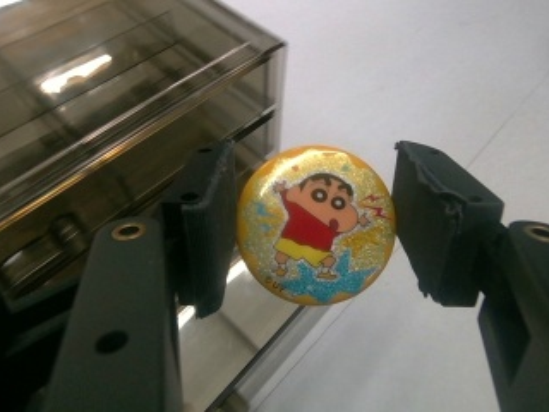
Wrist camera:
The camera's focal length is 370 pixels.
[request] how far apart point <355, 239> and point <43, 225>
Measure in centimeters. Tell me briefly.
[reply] A string stretched from point <355, 239> to point <43, 225> would measure 9.7 centimeters.
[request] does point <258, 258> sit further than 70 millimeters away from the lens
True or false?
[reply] True.
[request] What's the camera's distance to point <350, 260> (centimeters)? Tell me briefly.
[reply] The camera sees point <350, 260> at a depth of 8.8 centimeters.
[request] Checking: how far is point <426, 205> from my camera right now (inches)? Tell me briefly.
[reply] The distance from the camera to point <426, 205> is 3.2 inches.
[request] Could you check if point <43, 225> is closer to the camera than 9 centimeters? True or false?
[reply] False.
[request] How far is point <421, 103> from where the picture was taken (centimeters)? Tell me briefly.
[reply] From the lens, point <421, 103> is about 27.9 centimeters away.
